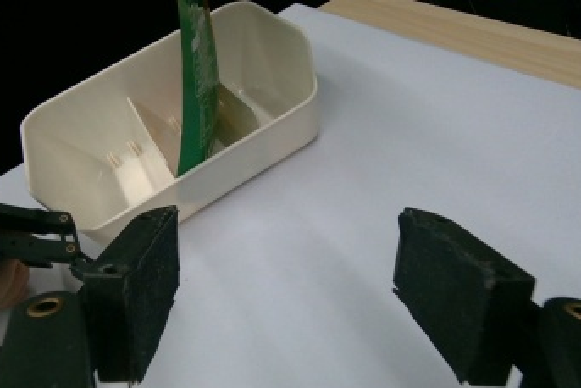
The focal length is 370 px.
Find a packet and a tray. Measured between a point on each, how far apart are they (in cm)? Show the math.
Packet: pixel (195, 87), depth ~ 24.3 cm
Tray: pixel (266, 127), depth ~ 28.9 cm
Difference across the image ~ 5.2 cm
Depth difference = 28.9 - 24.3 = 4.6 cm
Total distance = sqrt(difference across the image**2 + depth difference**2) = sqrt(5.2**2 + 4.6**2) = 6.9 cm
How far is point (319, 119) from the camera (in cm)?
32.2
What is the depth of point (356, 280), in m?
0.24
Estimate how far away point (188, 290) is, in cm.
27.8
